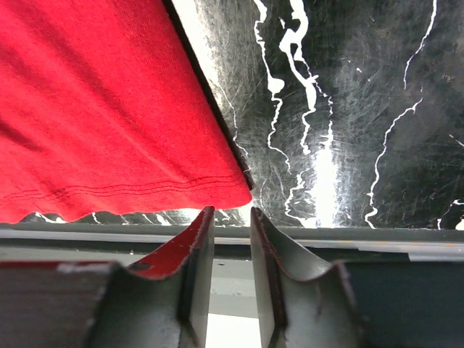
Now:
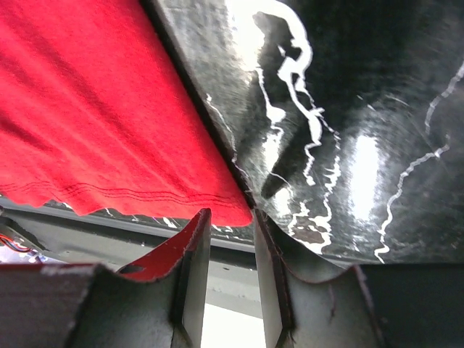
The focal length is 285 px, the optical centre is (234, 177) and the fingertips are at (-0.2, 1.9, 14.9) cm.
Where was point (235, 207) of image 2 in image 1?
[236, 186]
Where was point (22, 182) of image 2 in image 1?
[0, 194]
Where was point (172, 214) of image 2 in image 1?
[170, 206]
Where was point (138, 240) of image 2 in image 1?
[126, 249]
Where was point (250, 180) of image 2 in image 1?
[250, 157]
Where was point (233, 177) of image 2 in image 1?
[233, 156]
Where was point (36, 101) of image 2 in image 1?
[32, 94]
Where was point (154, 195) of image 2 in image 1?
[153, 186]
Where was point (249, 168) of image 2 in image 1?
[248, 145]
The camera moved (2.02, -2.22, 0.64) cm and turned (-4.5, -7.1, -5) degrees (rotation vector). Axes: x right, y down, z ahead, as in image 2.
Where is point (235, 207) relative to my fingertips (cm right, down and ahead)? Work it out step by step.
Match in image 1: (236, 186)
Lens distortion: small
With the camera's turn undone = (236, 186) rotated by (4.5, 7.1, 5) degrees = (272, 165)
Disparity in y = 165 − 207 = -42 px
Pixels from centre = 165 − 177 = -12 px
Depth = (focal length × move down − pixels from centre × move ahead) ÷ disparity = (285 × (-2.22) − (-12) × 0.64) ÷ (-42) = (-632.7 − (-7.68)) ÷ (-42) = -625.02 ÷ (-42) = 14.9 cm
Right of the camera = (x − centre x) × depth ÷ focal length = (235 − 234) × 14.9 ÷ 285 = 0.1 cm
Down from the camera = (y − centre y) × depth ÷ focal length = (207 − 177) × 14.9 ÷ 285 = 1.6 cm
Offset = (right, down, depth) − fingertips = (0.1, 1.6, 14.9) − (-0.2, 1.9, 14.9) = (0.3, -0.3, 0.0) cm
Would closing now pinch that exact spot? yes
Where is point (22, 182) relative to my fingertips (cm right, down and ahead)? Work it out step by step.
Match in image 1: (0, 194)
Lens distortion: small
With the camera's turn undone = (0, 194) rotated by (4.5, 7.1, 5) degrees = (54, 154)
Disparity in x = 54 − 22 = 32 px
Pixels from centre = 54 − 234 = -180 px
Depth = (focal length × move right − pixels from centre × move ahead) ÷ disparity = (285 × 2.02 − (-180) × 0.64) ÷ 32 = (575.7 − (-115.2)) ÷ 32 = 690.9 ÷ 32 = 21.6 cm
Right of the camera ≈ -16.4 cm
Down from the camera ≈ 0.4 cm
Offset = (right, down, depth) − fingertips = (-16.4, 0.4, 21.6) − (-0.2, 1.9, 14.9) = (-16.2, -1.5, 6.7) cm
Would closing now pinch that exact spot? no
